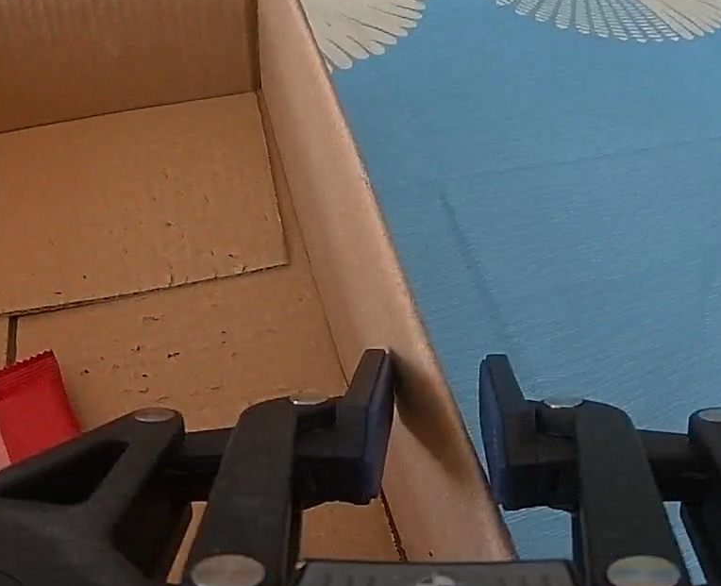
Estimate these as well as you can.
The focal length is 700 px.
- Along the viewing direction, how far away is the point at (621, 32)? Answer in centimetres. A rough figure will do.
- 49 centimetres from the camera.
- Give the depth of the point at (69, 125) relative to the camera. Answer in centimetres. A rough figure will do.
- Looks like 37 centimetres.
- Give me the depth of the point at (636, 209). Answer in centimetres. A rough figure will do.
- 37 centimetres from the camera.
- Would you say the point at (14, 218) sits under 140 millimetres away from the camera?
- nope
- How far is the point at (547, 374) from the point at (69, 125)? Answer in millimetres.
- Estimated: 286 millimetres.
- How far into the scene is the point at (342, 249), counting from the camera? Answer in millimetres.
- It's 197 millimetres away.
